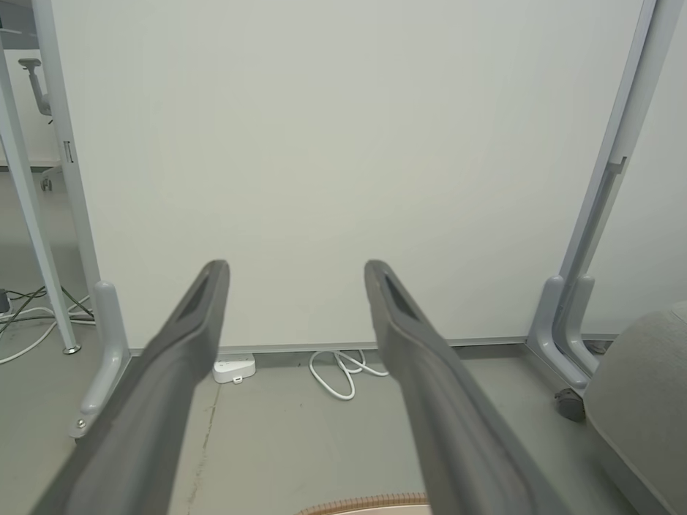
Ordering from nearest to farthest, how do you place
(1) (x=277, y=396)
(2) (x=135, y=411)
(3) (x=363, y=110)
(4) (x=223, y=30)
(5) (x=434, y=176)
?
(2) (x=135, y=411), (4) (x=223, y=30), (3) (x=363, y=110), (5) (x=434, y=176), (1) (x=277, y=396)

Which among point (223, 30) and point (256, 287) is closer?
point (223, 30)

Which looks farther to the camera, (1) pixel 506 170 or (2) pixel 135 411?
(1) pixel 506 170

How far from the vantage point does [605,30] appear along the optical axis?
62.2 centimetres

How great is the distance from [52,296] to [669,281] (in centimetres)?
146.2

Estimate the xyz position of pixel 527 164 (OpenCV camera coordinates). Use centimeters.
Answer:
(35.0, -17.8, 70.6)

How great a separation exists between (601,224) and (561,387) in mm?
367

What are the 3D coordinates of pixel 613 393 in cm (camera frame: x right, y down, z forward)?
(42.1, 21.3, 58.9)

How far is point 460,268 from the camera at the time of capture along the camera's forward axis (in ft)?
2.567

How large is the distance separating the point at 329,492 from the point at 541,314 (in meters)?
0.612

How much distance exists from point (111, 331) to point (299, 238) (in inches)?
17.07

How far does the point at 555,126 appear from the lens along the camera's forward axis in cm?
68.3

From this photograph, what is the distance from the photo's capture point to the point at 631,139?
0.724 meters

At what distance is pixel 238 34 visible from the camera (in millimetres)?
526

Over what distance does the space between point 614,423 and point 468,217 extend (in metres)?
0.407

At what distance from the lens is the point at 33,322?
35.15 inches

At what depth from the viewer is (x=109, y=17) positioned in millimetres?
484

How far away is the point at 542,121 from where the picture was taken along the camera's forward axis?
0.675 metres

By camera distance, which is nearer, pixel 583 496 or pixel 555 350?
pixel 583 496

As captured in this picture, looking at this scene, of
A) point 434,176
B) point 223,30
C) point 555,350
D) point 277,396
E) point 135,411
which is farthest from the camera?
point 555,350

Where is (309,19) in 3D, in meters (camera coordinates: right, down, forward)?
(-0.052, -0.372, 0.536)

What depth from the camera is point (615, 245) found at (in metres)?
0.829

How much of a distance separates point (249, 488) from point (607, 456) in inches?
23.00
